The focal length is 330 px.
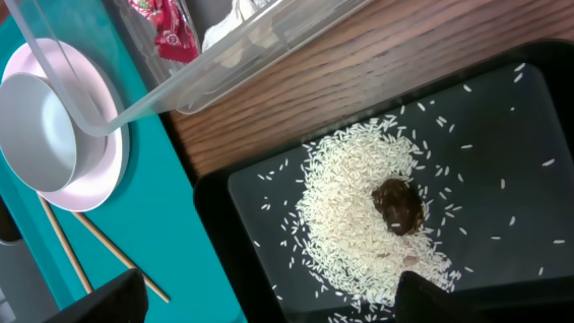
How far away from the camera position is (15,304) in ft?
1.347

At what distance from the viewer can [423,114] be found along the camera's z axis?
0.770 ft

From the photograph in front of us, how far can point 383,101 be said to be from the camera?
0.804ft

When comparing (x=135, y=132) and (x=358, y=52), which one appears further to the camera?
(x=135, y=132)

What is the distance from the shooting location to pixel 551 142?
0.703 ft

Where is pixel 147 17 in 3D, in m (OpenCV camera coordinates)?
(-0.119, -0.123, 0.276)

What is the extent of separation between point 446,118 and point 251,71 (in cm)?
14.7

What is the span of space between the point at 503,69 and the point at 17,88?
0.444 metres

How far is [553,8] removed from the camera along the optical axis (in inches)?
7.95

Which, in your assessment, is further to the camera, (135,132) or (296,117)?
(135,132)

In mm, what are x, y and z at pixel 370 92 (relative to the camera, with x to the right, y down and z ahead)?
(61, -50, 247)

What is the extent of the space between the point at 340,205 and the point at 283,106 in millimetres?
93

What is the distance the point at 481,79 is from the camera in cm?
21.9

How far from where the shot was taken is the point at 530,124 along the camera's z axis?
0.216m

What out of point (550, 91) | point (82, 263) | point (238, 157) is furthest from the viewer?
point (82, 263)

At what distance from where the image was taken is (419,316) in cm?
8.1

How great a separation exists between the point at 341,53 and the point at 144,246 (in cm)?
29.0

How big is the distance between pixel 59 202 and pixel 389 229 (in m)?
0.360

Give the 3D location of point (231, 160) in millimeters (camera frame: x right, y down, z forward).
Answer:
(-52, 0, 302)

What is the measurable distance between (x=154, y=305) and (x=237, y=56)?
307mm

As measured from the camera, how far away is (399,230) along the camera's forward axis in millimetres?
237

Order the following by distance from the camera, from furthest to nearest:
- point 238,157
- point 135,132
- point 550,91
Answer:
point 135,132, point 238,157, point 550,91

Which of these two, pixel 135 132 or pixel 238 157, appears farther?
pixel 135 132
